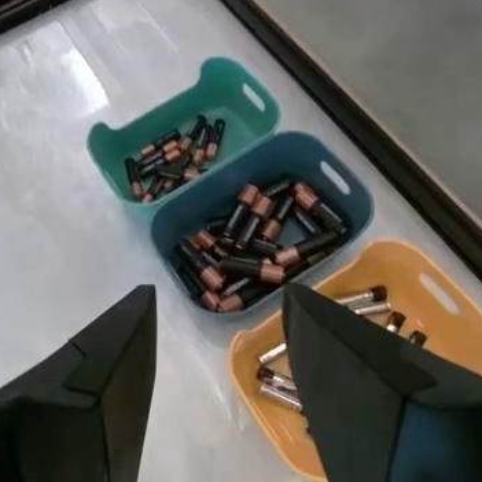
Hand frame: the orange bin seen at <451, 338>'s up/down offset from the tool axis?
118 mm down relative to the gripper axis.
Which one's nearer to the gripper jaws — the teal bin seen at <173, 132> or the blue bin seen at <269, 223>?
The blue bin sits closer.
You're trying to reach the orange bin seen at <451, 338>. Move left or right?
Pretty sure it's right.
What's the distance from my viewpoint to the orange bin seen at <451, 338>?
Depth: 300 mm.
